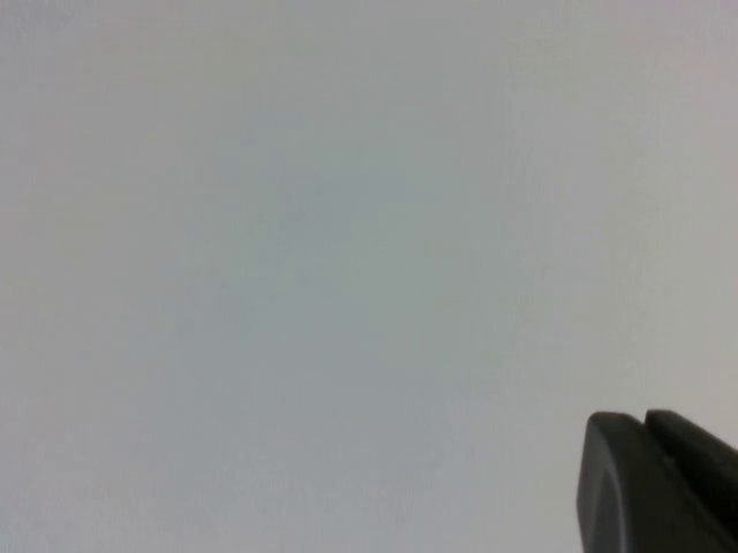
If I'm looking through this camera, how far away is the surface at [277, 43]? Tell me briefly.
The depth is 34.8 centimetres.
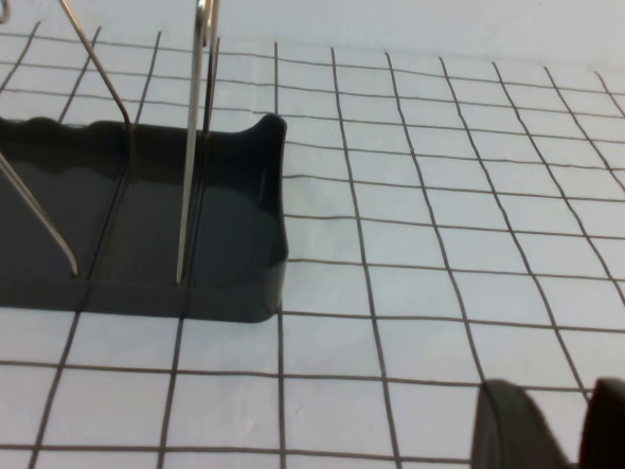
If I'm looking through this camera, how far away is the surface at [511, 120]? Tell me briefly.
The depth is 51.4 centimetres.
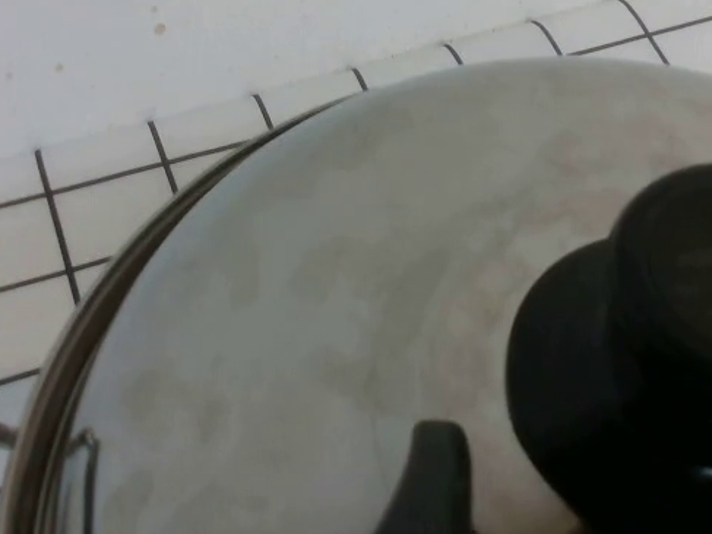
If I'm looking through this camera, how far away is the surface at [565, 29]? Tell me briefly.
The depth is 45.6 centimetres.
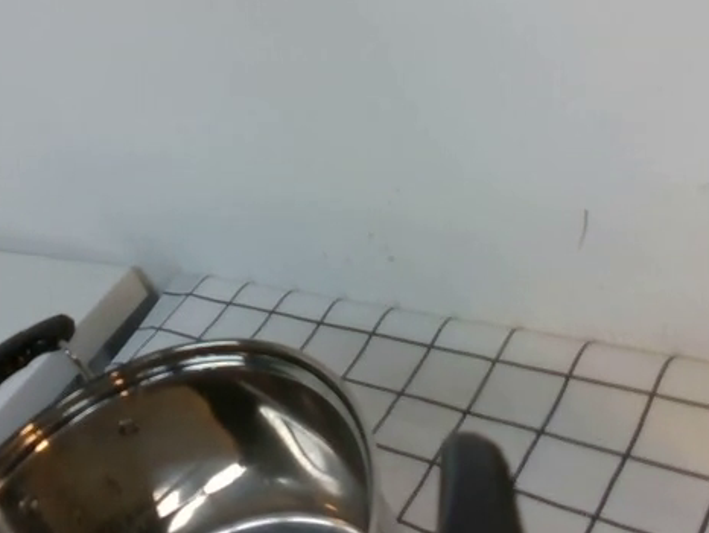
If I'm looking through this camera, how far away is the surface at [478, 370]? Tell me briefly.
The depth is 58.7 centimetres.
